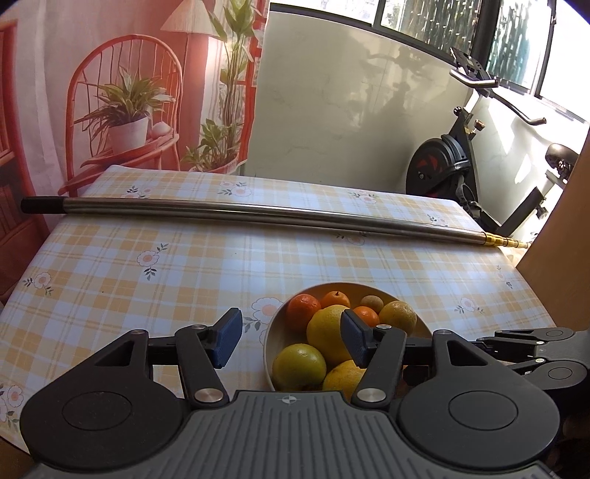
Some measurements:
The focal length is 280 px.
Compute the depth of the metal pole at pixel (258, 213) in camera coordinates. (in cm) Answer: about 42.6 cm
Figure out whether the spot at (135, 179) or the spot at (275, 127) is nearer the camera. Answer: the spot at (135, 179)
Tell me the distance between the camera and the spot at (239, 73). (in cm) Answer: about 95.2 cm
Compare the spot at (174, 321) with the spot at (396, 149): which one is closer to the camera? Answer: the spot at (174, 321)
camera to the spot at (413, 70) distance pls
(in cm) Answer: about 123.4 cm
